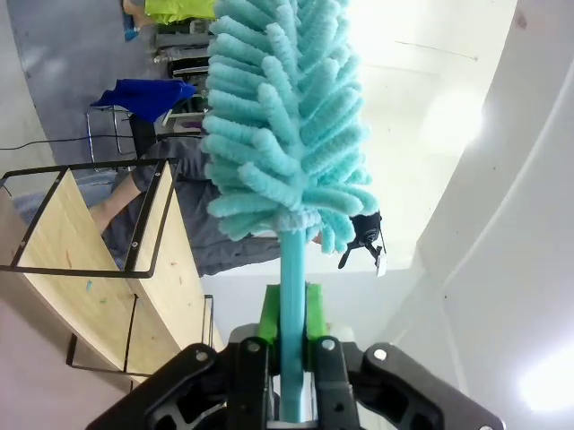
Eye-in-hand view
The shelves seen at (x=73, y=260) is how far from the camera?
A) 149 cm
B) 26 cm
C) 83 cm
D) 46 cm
D) 46 cm
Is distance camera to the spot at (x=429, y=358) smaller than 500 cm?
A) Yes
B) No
A) Yes
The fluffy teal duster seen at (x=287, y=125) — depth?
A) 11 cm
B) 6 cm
A) 11 cm
